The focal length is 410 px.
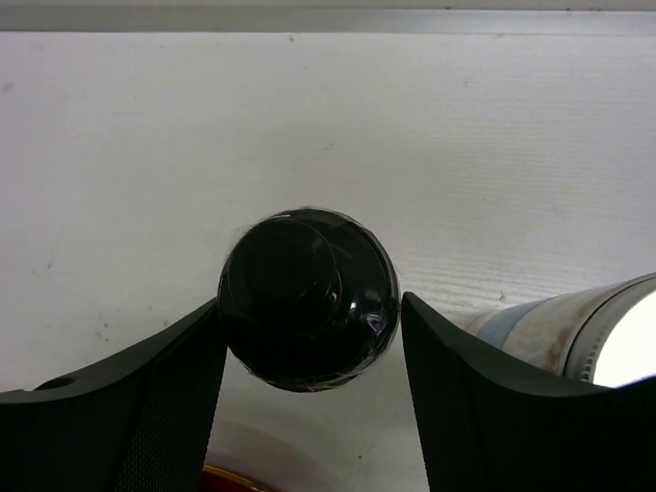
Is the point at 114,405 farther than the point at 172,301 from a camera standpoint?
No

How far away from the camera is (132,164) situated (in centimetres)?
27.0

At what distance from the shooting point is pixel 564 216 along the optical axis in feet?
0.739

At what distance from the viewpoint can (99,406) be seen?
0.204 feet

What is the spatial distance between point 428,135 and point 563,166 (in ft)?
0.256

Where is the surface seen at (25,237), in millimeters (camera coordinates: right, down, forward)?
(-202, -6, 271)

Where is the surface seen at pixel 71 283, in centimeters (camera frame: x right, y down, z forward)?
(-16.4, 2.4, 25.9)

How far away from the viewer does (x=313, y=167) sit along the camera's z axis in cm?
25.2

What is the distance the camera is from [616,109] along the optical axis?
0.766 feet

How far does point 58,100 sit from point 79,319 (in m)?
0.159

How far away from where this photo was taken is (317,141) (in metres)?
0.255

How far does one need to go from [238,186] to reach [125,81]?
0.391 feet

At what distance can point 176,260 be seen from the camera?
252mm

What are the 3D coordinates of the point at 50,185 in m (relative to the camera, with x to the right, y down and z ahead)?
(-0.189, -0.041, 0.276)

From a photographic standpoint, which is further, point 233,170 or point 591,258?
point 233,170

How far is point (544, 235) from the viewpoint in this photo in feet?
0.737

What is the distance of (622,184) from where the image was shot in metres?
0.224

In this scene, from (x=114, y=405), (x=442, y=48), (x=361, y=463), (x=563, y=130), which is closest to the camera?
(x=114, y=405)

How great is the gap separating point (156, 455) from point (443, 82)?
246mm

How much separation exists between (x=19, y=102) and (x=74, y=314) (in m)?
0.165

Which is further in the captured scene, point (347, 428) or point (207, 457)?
point (347, 428)

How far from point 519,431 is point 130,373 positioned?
69mm

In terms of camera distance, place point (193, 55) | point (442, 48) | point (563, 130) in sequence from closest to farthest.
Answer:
point (563, 130) → point (442, 48) → point (193, 55)
